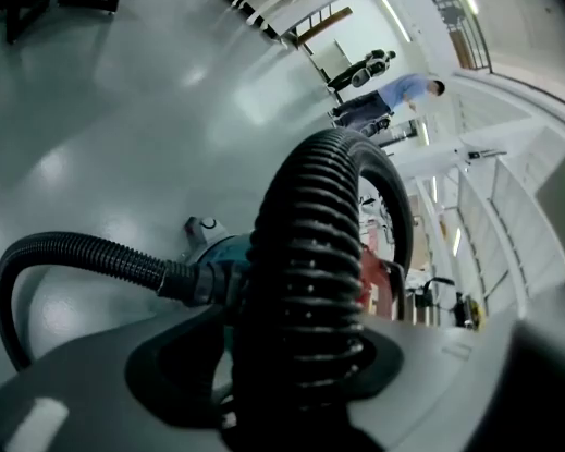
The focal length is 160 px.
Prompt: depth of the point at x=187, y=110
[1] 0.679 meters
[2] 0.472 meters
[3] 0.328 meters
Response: [2]

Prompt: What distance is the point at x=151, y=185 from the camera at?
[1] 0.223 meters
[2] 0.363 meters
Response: [2]

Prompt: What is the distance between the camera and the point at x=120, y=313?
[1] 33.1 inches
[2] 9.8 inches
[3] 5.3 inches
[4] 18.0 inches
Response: [2]

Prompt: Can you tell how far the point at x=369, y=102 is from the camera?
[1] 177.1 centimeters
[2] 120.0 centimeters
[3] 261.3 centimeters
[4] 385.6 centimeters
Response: [1]

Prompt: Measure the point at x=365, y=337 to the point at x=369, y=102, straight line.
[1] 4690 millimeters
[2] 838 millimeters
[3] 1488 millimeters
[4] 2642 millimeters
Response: [4]

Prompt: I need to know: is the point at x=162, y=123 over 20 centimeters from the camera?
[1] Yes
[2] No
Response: [1]

